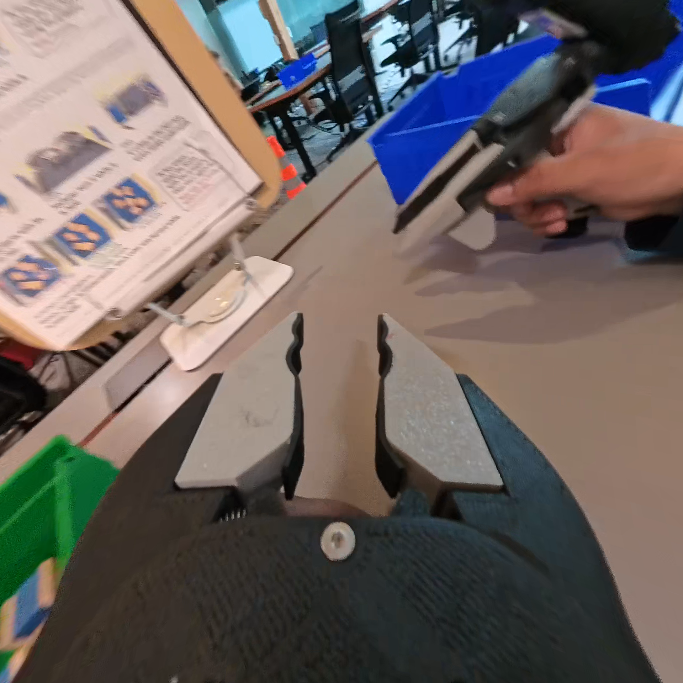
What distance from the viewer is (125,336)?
2224 millimetres

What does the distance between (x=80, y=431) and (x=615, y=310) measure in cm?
65.2

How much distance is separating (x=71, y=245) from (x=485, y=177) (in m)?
0.37

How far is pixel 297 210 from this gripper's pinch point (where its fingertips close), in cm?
54.5

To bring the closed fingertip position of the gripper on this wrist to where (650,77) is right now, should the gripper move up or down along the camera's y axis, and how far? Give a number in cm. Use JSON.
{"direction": "up", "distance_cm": 28.6}

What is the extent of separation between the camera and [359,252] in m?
0.42

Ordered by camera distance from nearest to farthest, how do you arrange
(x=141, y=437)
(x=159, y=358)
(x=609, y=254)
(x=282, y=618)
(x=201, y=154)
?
1. (x=282, y=618)
2. (x=609, y=254)
3. (x=201, y=154)
4. (x=141, y=437)
5. (x=159, y=358)

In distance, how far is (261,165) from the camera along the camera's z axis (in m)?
0.36

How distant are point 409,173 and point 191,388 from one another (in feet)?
1.37

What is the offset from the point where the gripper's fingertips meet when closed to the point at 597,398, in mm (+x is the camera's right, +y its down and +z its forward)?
(172, 53, 40)

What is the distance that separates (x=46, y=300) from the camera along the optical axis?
276 mm

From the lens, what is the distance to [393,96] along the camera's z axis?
11.255ft

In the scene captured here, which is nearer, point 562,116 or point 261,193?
point 562,116

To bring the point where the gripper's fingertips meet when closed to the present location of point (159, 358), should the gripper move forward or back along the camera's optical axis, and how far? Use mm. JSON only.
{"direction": "forward", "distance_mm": 311}

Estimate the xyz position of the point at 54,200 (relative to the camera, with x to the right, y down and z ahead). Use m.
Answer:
(-0.272, -0.134, 0.271)

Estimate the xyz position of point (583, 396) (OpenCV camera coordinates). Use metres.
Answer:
(0.166, 0.037, 0.197)

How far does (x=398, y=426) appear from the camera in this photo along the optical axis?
76 mm

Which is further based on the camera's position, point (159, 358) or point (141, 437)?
point (159, 358)

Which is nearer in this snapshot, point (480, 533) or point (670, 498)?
point (480, 533)

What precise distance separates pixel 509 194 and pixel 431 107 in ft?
1.24

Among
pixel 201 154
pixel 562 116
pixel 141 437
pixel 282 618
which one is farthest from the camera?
pixel 141 437

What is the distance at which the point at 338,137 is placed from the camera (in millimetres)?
3651

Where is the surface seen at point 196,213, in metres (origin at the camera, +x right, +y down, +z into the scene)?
(-0.165, -0.146, 0.326)

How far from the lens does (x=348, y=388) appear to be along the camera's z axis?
28.0 cm

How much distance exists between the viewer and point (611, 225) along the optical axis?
0.27 metres

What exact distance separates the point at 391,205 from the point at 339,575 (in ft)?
1.65
